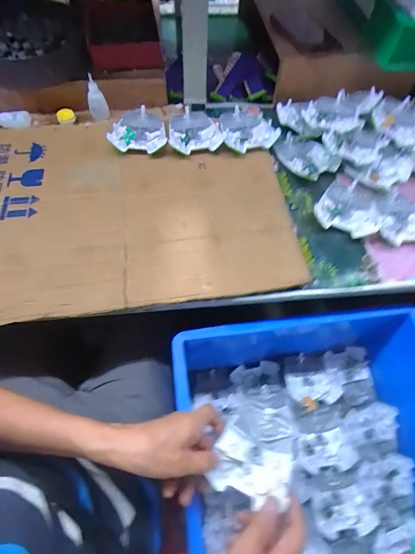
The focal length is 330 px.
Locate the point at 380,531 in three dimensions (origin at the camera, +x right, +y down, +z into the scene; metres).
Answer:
(0.284, 0.417, 0.527)

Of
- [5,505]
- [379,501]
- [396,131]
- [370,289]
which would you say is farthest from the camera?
[396,131]

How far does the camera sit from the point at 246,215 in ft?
1.763

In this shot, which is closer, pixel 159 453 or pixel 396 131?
pixel 159 453

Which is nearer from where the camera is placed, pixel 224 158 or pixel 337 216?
pixel 337 216

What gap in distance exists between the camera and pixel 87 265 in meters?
0.494

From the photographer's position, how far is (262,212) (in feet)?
1.777

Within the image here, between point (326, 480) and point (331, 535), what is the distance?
77 millimetres

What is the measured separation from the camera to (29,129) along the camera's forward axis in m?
0.595

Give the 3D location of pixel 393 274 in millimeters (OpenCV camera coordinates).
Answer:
(281, -3, 490)

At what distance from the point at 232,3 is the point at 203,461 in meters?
1.177

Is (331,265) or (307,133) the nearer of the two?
(331,265)

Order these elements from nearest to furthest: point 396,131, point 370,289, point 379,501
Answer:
point 370,289 → point 379,501 → point 396,131

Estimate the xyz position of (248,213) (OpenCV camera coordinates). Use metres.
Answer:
(0.067, -0.104, 0.540)

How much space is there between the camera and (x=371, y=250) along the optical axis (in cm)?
51.4

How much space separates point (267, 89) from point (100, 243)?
48.1 cm

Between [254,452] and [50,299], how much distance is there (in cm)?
33.7

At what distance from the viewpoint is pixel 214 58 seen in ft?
2.423

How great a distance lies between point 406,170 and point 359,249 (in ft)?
0.614

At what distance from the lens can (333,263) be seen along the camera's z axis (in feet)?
1.652

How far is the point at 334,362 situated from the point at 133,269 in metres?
0.440

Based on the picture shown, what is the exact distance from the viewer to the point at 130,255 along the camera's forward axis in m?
0.505

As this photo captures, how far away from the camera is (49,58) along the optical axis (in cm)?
57.1
